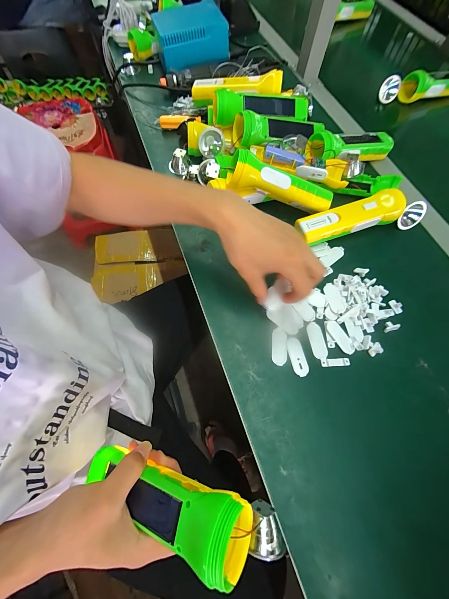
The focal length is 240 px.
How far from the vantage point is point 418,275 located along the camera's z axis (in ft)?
1.200

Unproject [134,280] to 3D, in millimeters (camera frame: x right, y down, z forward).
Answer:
(-346, -75, 907)

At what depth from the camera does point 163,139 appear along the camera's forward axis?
0.473 m

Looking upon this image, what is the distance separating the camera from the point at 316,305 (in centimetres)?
33.5

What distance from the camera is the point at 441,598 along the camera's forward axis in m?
0.227

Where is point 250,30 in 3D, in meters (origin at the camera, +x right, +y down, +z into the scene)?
(0.072, -0.746, 0.652)

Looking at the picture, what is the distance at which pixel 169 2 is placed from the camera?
52.4 cm

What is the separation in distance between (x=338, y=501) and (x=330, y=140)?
501 mm

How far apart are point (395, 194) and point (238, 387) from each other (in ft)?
1.226

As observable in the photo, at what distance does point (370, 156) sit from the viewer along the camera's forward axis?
435 mm

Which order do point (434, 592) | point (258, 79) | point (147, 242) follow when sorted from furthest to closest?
point (147, 242) → point (258, 79) → point (434, 592)

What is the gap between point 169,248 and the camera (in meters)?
0.985

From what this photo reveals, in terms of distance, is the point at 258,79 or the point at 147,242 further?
the point at 147,242

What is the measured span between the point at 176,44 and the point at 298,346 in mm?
639

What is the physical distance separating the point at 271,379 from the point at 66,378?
0.233 m

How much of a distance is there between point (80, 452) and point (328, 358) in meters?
0.333

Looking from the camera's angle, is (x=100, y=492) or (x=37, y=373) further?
(x=37, y=373)

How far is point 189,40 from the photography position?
1.595 feet

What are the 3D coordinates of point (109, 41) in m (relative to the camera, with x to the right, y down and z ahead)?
(-0.301, -0.673, 0.614)

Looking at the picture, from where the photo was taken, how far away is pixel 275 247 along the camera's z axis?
0.237m

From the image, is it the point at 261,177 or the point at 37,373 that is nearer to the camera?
the point at 37,373

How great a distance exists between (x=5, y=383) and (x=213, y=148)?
44.6cm

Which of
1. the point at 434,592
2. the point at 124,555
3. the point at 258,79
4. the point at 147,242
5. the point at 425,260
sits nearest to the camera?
the point at 124,555
